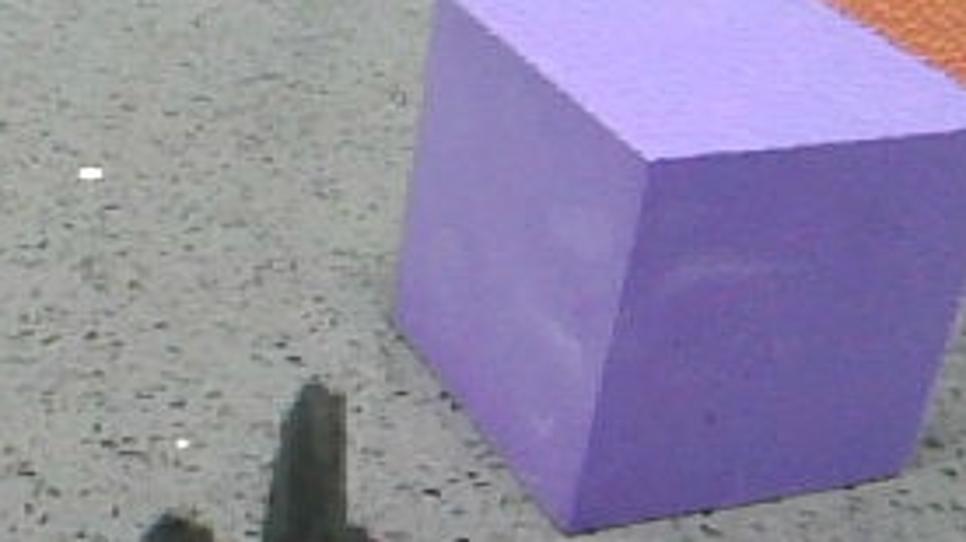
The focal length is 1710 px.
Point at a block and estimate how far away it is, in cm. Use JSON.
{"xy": [698, 211], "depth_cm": 22.0}
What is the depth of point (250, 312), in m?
0.28
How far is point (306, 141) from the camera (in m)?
0.35
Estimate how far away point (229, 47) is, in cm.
38.6
